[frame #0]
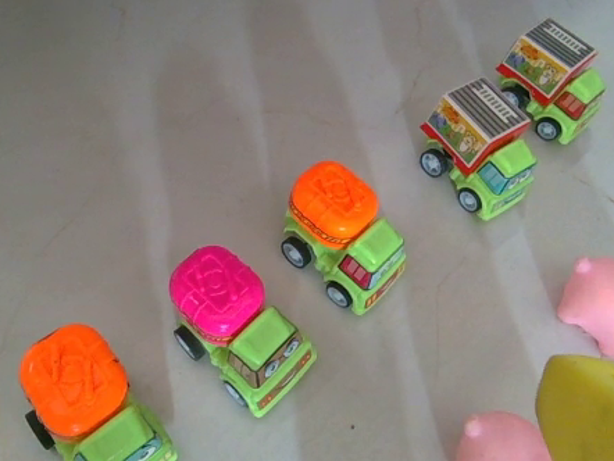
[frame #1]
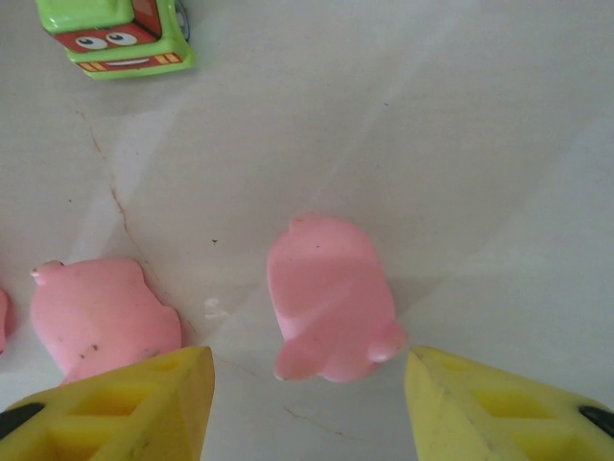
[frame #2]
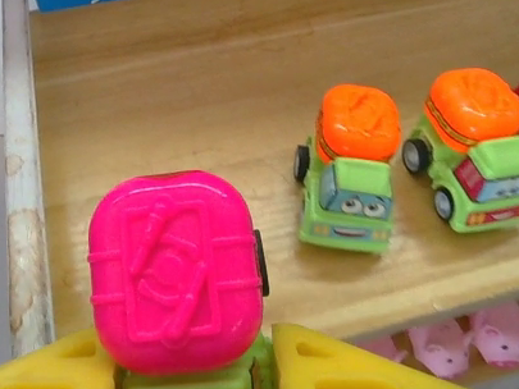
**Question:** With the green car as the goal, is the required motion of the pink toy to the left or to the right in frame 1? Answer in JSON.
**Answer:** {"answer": "left"}

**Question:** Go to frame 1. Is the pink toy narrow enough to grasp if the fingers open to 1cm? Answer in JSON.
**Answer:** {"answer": false}

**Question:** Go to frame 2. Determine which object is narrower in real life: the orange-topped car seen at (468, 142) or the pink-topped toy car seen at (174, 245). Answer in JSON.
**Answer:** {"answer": "pink-topped toy car"}

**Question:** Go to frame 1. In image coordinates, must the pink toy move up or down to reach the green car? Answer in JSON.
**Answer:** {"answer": "up"}

